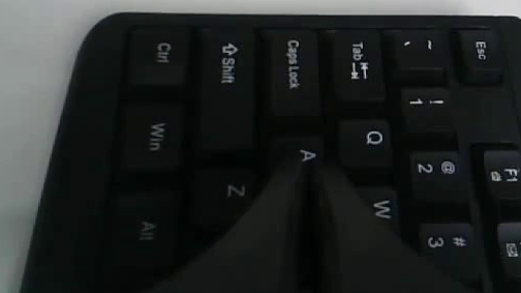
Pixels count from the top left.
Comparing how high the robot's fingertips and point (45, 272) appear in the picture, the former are higher.
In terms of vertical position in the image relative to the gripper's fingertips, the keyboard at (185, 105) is further up.
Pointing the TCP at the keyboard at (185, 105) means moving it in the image up.
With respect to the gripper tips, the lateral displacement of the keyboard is 3 cm to the left.
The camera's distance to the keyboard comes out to 14 cm.
